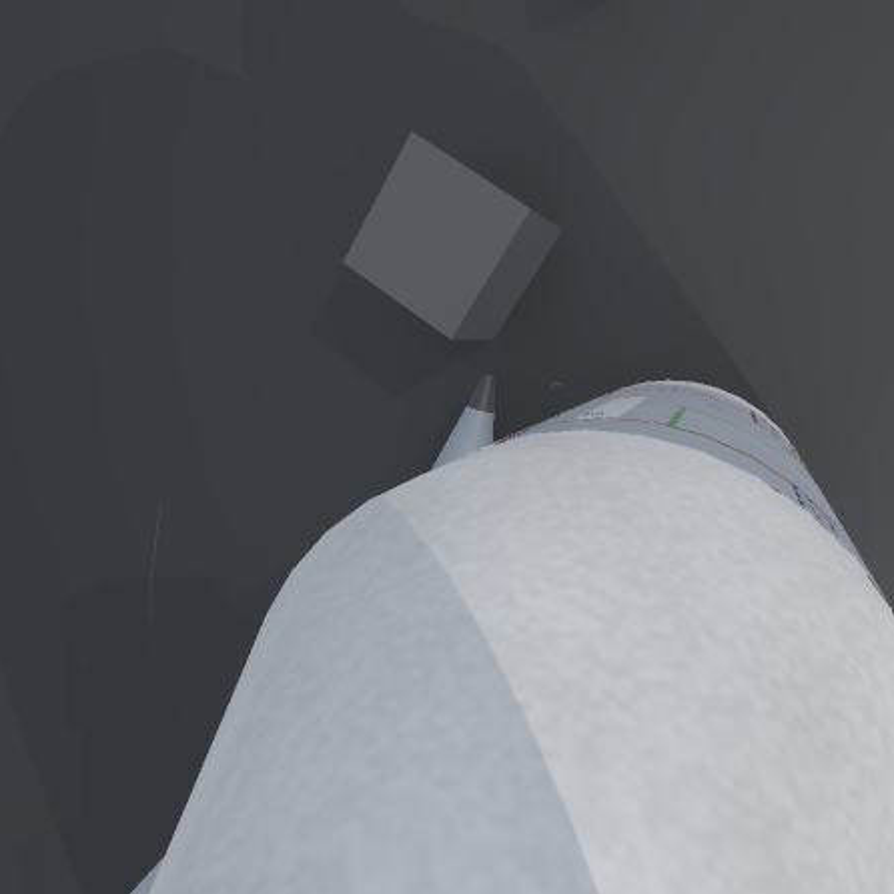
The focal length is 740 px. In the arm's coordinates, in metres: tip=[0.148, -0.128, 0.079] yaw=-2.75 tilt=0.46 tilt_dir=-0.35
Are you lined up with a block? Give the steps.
Block: at (450, 243)
Where the gripper would land: (484, 693)
Error right in the picture ~ 0.001 m
Error up in the picture ~ 0.089 m
Picture right, in the arm's axes = (cos(yaw), sin(yaw)) = (cos(-2.75), sin(-2.75)) = (-0.924, -0.382)
Picture up, in the arm's axes = (-sin(yaw), cos(yaw)) = (0.382, -0.924)
Move = error right * picture right + error up * picture up = 0.001 * (-0.924, -0.382) + 0.089 * (0.382, -0.924) = (0.033, -0.083) m
Target = tip + move = (0.148, -0.128) + (0.033, -0.083) = (0.181, -0.211) m
Distance to move = sqrt(0.033**2 + (-0.083)**2) = 0.089 m
Lined up (within 0.02 m)? 0.089 >= 0.02, so no
